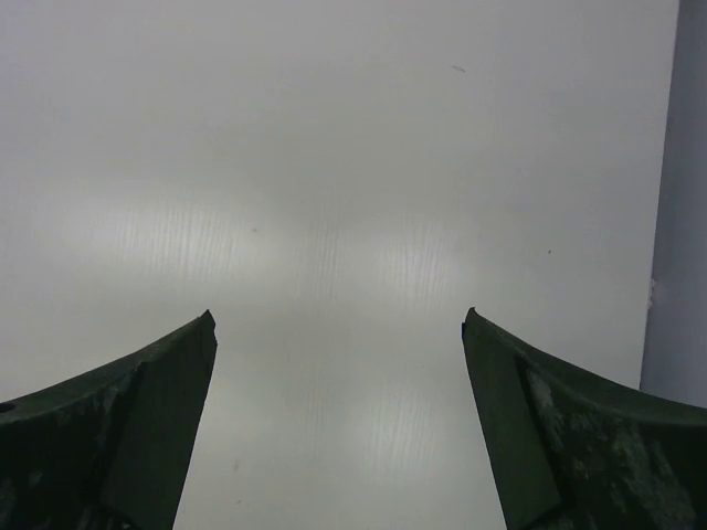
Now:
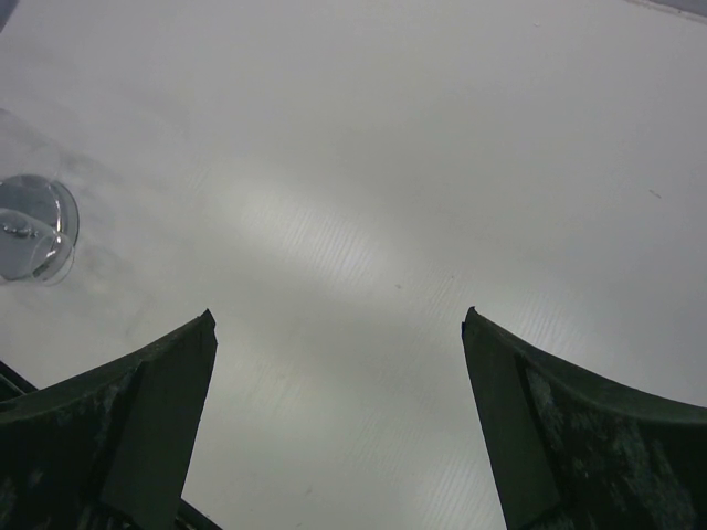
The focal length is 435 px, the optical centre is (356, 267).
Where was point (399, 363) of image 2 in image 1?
[281, 305]
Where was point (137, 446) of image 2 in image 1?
on the gripper
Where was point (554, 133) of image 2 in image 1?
[354, 34]
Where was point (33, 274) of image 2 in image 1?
out of view
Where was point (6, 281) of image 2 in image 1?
out of view
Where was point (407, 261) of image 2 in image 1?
[255, 202]
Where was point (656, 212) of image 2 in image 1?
[466, 84]
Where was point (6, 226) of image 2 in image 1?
out of view
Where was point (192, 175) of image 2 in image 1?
out of view
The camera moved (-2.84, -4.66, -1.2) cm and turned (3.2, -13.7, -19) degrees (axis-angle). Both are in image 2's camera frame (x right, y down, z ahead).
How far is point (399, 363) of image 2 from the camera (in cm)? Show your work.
In image 1: (281, 305)
Lens distortion: small
Corrected for the turn = (281, 305) rotated by (-3.2, 13.7, 19) degrees = (372, 319)
Shift in y = 319 − 363 = -44 px
Pixels from centre = 319 − 267 = 52 px
Depth = (focal length × move down − pixels from centre × move ahead) ÷ shift = (435 × (-4.66) − 52 × (-1.2)) ÷ (-44) = (-2027.1 − (-62.4)) ÷ (-44) = -1964.7 ÷ (-44) = 44.7 cm
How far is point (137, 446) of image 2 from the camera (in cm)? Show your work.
In image 1: it moves with the camera, so can't triangulate
Estimated depth ≈ 9.6 cm
